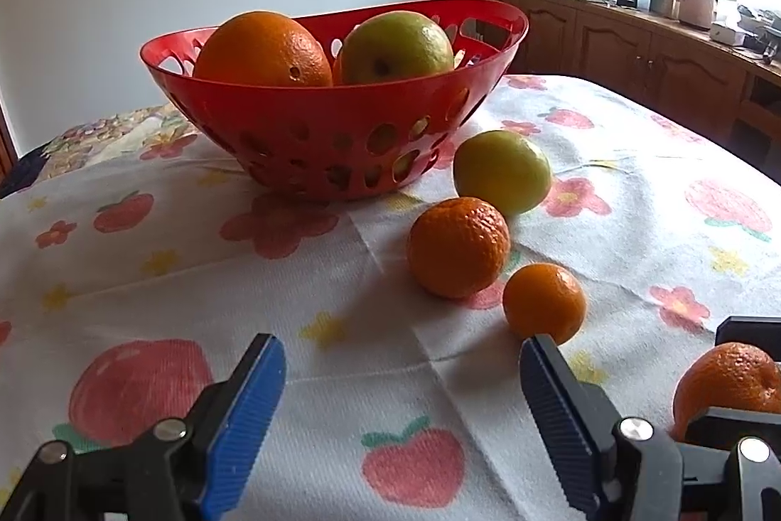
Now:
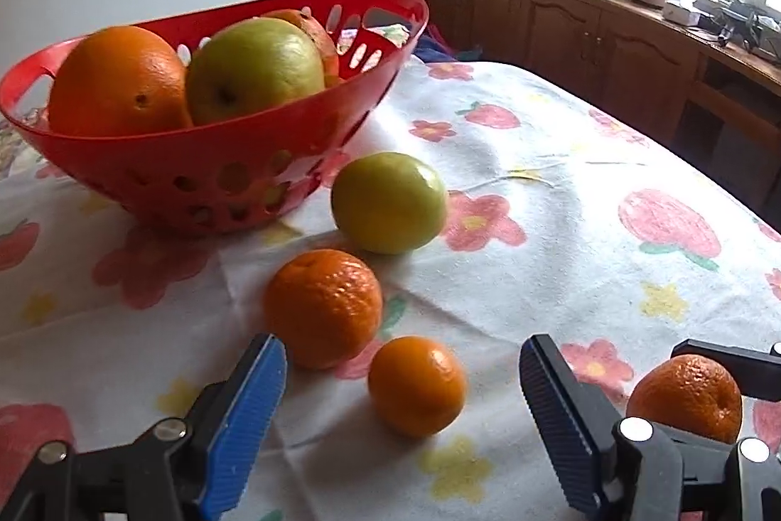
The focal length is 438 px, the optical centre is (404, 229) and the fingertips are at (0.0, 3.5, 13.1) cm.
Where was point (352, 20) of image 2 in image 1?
[450, 28]
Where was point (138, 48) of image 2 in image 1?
[287, 30]
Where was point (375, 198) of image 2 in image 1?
[494, 166]
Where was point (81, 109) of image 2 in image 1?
[236, 73]
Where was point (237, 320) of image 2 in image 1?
[375, 265]
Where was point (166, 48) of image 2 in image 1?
[308, 35]
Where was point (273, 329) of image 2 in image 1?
[414, 266]
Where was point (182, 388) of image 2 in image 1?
[326, 321]
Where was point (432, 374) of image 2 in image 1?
[560, 290]
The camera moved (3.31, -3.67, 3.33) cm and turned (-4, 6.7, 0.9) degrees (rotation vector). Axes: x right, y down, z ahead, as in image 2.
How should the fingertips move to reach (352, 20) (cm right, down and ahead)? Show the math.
In image 1: (450, 28)
Lens distortion: too large to triangulate
Depth ≈ 29.4 cm
Right of the camera ≈ -3.8 cm
Down from the camera ≈ -15.4 cm
From the fingertips = (right, down, depth) - fingertips = (-3.8, -15.4, 29.4) - (0.0, 3.5, 13.1) = (-3.8, -18.9, 16.3) cm
Between the fingers? no
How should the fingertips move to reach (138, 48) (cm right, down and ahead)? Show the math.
In image 1: (287, 30)
Lens distortion: too large to triangulate
Depth ≈ 16.0 cm
Right of the camera ≈ -12.1 cm
Down from the camera ≈ -8.3 cm
From the fingertips = (right, down, depth) - fingertips = (-12.1, -8.3, 16.0) - (0.0, 3.5, 13.1) = (-12.1, -11.8, 2.9) cm
Between the fingers? no
